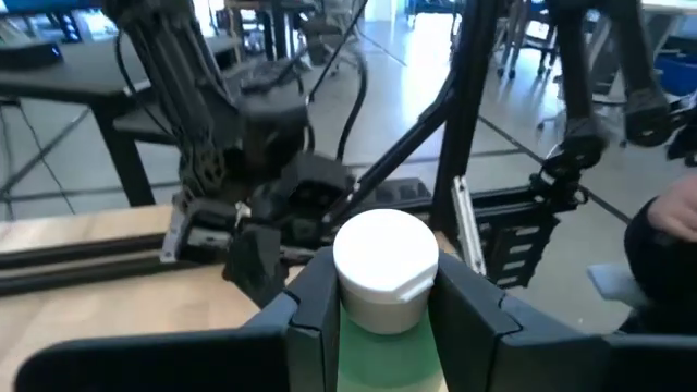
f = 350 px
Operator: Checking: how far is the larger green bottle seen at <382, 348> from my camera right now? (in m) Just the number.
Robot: 0.097
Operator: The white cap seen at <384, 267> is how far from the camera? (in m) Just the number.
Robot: 0.087
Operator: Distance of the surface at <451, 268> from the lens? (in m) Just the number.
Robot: 0.089
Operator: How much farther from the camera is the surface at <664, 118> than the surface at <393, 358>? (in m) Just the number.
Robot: 0.393
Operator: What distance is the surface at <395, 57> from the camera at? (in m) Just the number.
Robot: 4.843
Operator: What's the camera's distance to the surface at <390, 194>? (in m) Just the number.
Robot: 0.654
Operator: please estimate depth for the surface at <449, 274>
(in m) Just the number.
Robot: 0.085
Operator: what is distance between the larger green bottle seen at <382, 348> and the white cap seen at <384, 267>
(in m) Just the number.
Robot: 0.026
